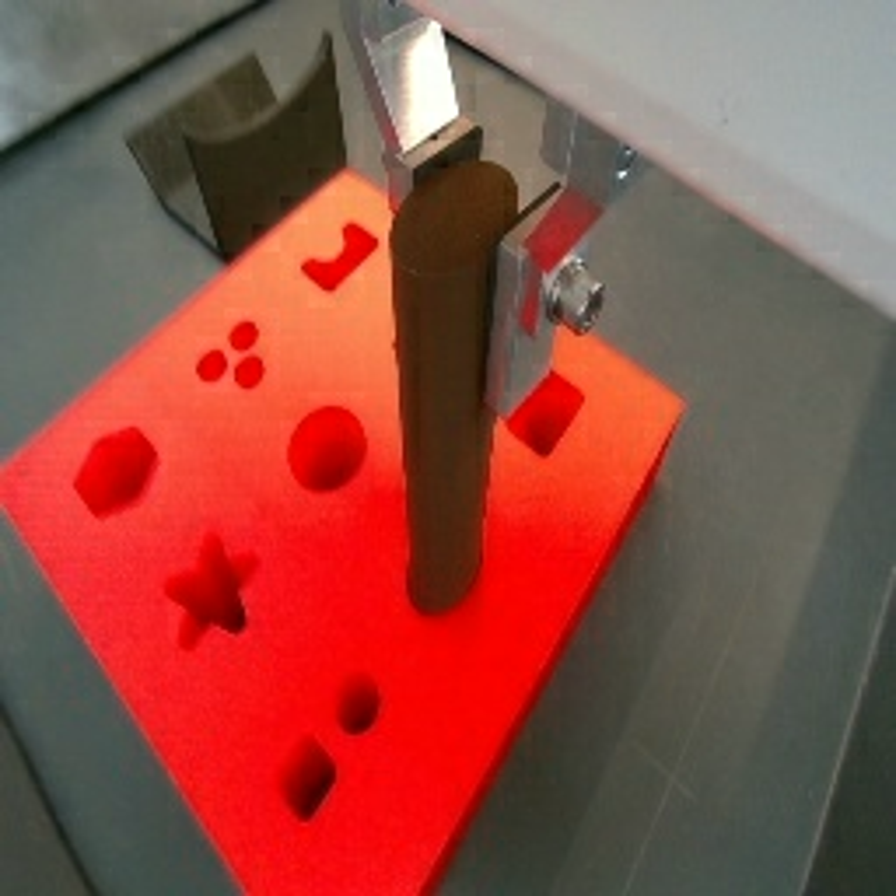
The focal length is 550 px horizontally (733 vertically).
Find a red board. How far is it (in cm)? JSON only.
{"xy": [456, 701], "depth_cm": 20.0}
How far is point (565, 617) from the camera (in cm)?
21.4
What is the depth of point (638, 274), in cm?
37.3
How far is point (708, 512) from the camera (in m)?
0.290
